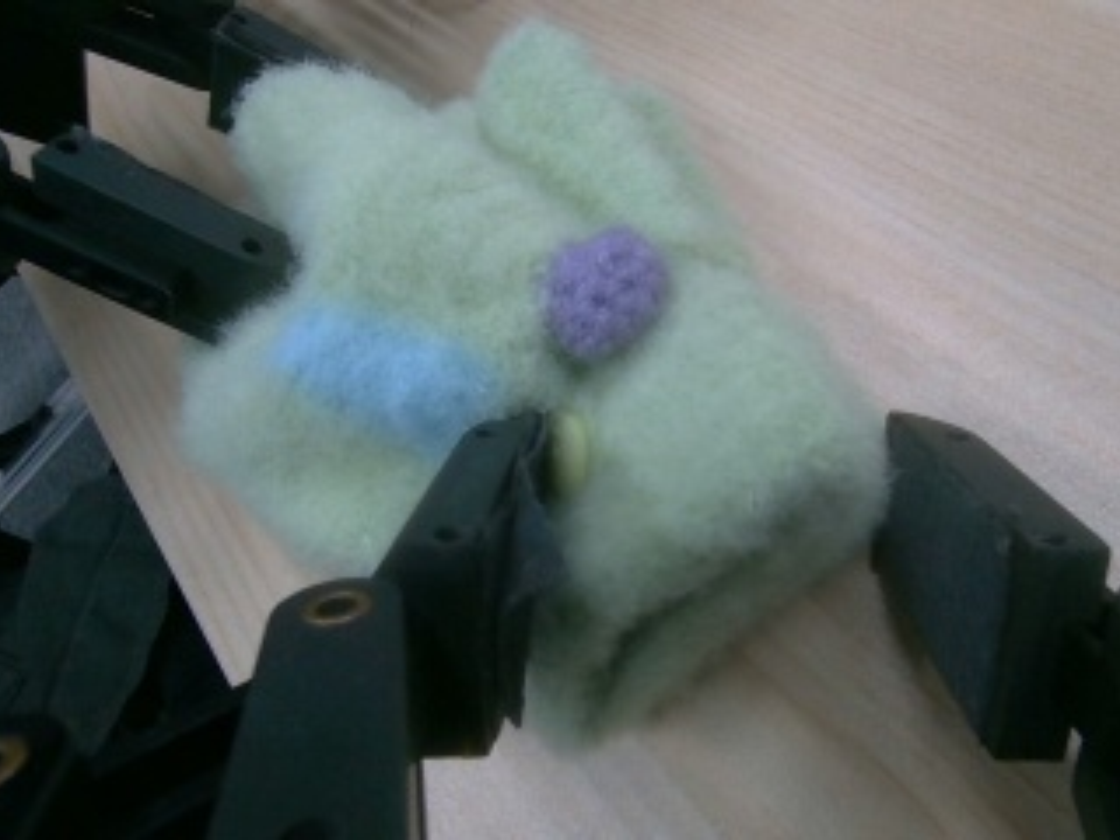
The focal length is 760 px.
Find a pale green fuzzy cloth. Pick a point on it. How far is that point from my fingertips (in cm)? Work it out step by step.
Where the fingertips would meet: at (702, 464), depth ≈ 11.2 cm
Pale green fuzzy cloth: at (428, 201), depth ≈ 10.6 cm
Forward = object depth − fingertip depth = 10.6 − 11.2 = -0.6 cm
Right of the fingertips ≈ -3.9 cm
Down from the fingertips ≈ -3.7 cm
Total distance = √(forward² + right² + down²) = √((-0.6)² + (-3.9)² + (-3.7)²) = 5.4 cm
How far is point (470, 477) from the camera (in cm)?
7.6
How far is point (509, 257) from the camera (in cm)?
10.5
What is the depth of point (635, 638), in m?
0.089
